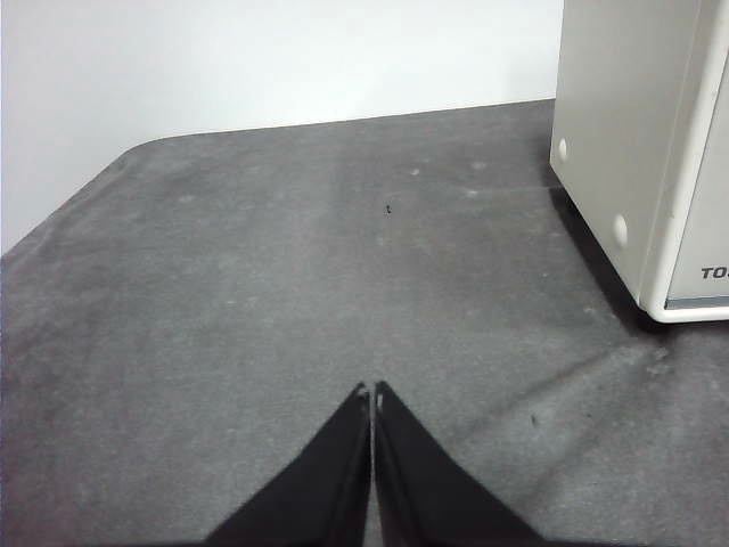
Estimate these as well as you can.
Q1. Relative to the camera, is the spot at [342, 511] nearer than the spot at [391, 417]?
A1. yep

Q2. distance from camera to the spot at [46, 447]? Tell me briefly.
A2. Close to 10.8 in.

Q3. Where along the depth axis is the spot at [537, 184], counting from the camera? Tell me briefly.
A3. 18.6 in from the camera.

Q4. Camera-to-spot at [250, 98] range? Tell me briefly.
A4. 26.4 in from the camera.

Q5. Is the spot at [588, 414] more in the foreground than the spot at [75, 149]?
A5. yep

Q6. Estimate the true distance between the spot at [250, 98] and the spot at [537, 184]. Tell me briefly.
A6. 15.5 in or so.

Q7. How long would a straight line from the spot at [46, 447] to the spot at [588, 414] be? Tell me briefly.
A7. ~11.0 in

